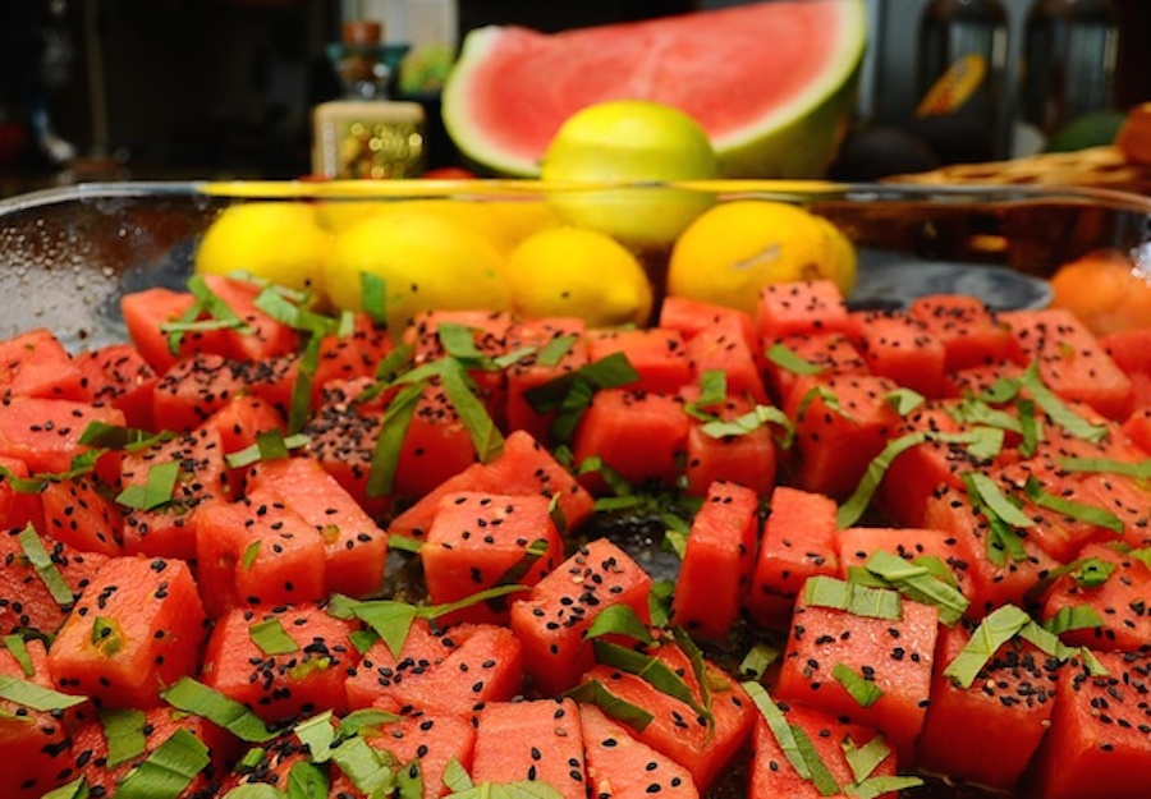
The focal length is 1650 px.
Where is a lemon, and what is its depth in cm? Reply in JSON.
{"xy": [755, 252], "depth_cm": 65.9}
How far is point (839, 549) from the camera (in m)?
0.517
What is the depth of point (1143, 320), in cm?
65.6
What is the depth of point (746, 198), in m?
0.663
